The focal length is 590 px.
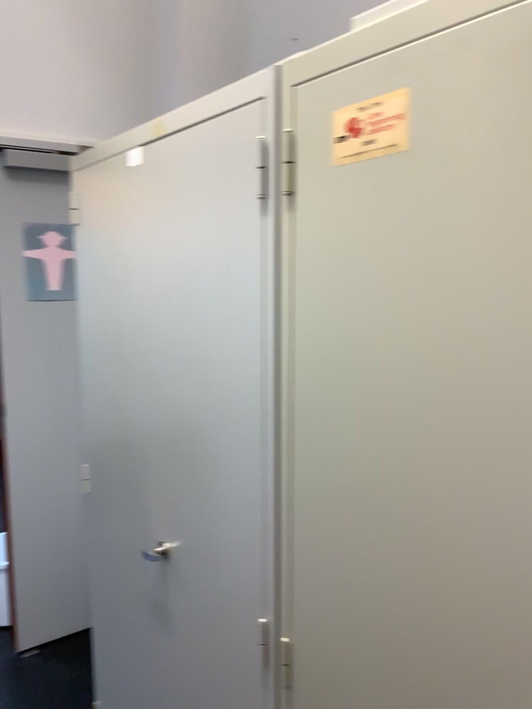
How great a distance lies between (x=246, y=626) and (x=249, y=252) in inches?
27.3

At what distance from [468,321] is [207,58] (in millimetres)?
1993

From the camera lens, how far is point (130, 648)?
1.71 metres

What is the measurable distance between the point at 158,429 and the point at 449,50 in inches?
37.1

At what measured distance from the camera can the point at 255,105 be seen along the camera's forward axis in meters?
0.93

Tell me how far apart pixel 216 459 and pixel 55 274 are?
54.6 inches

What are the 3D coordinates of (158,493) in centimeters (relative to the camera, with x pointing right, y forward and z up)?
(-24, 133, -33)

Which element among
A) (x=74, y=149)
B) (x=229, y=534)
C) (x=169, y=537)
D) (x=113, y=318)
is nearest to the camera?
(x=229, y=534)

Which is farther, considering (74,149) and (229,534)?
(74,149)

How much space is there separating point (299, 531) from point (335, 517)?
11 centimetres

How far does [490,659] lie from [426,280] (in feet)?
1.42

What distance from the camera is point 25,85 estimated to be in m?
2.21

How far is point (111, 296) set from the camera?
4.95 feet

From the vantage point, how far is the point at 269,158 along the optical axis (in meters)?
0.87

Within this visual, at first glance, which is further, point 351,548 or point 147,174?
point 147,174

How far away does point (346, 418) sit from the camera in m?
0.81

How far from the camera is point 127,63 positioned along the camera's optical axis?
2.36 meters

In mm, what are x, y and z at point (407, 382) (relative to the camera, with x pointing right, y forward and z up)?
(174, 723, -43)

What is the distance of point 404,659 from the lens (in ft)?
2.47

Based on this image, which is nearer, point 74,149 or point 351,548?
point 351,548

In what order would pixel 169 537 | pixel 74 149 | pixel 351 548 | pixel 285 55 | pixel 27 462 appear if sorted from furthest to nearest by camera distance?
pixel 27 462 > pixel 285 55 > pixel 74 149 > pixel 169 537 > pixel 351 548

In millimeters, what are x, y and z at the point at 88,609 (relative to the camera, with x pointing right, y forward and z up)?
(-697, 2344, -1038)

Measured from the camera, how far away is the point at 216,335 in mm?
1064
